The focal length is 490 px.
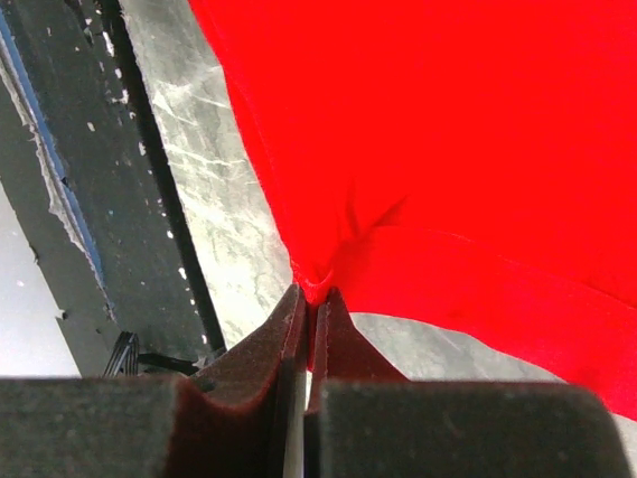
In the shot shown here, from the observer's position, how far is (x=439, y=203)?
0.16m

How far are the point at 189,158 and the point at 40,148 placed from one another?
0.09 meters

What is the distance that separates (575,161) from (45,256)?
274 mm

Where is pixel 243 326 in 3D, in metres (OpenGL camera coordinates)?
(-0.036, -0.042, -0.234)

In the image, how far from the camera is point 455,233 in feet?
0.52

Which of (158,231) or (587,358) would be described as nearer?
(587,358)

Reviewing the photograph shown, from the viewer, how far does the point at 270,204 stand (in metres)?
0.18

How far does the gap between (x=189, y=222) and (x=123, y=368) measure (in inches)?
4.53

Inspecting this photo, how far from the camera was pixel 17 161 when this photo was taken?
0.25 m

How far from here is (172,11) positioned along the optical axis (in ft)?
0.58

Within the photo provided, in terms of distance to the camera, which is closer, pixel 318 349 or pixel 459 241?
pixel 318 349

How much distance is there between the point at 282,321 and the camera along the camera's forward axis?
111 mm

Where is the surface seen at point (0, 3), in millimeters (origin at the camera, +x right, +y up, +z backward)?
(-138, 102, -213)

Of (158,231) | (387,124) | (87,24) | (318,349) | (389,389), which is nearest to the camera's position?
(389,389)

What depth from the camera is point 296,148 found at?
0.15 metres

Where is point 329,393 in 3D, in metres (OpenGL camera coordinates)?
(0.001, -0.010, -0.033)

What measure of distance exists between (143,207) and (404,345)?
5.27 inches

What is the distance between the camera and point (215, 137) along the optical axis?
0.19 metres

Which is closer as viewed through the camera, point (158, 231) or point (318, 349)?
point (318, 349)

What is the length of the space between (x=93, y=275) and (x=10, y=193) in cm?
6.5

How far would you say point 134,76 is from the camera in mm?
200

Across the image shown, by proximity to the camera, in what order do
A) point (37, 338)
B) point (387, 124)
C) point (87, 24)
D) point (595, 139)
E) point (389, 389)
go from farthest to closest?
point (37, 338) → point (87, 24) → point (387, 124) → point (595, 139) → point (389, 389)
